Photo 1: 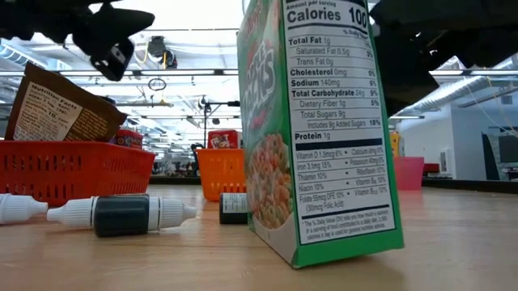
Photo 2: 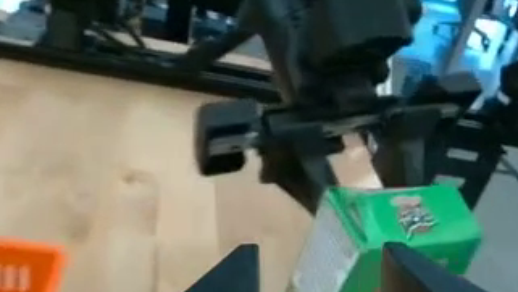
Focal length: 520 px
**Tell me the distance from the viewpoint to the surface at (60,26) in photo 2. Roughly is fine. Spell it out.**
sixty-two centimetres

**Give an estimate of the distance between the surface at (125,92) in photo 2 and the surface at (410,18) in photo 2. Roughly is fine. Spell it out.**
thirty-nine centimetres

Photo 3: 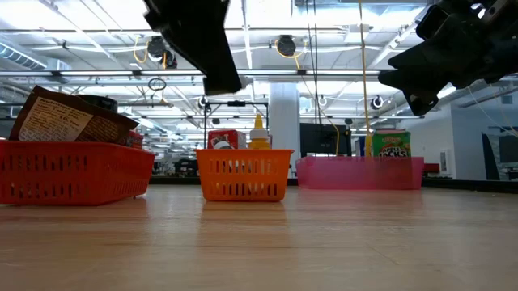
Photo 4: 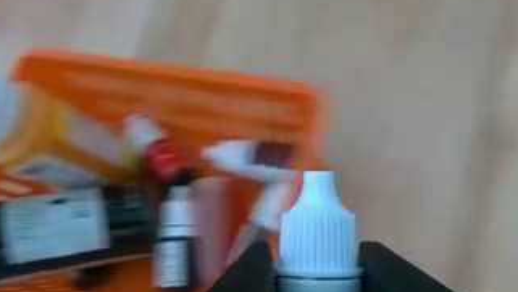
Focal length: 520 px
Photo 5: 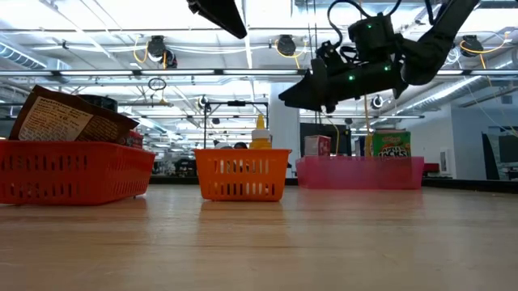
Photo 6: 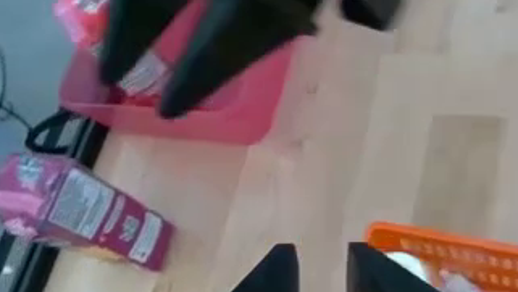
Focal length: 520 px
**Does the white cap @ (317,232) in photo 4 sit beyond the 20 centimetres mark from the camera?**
no

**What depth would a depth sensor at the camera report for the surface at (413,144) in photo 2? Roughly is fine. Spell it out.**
thirty-one centimetres

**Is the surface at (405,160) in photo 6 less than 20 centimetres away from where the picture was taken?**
no

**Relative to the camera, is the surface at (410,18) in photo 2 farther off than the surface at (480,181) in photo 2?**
no

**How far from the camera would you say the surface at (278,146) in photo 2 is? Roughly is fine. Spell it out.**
thirty centimetres

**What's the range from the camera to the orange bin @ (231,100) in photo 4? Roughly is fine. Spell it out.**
twenty-one centimetres

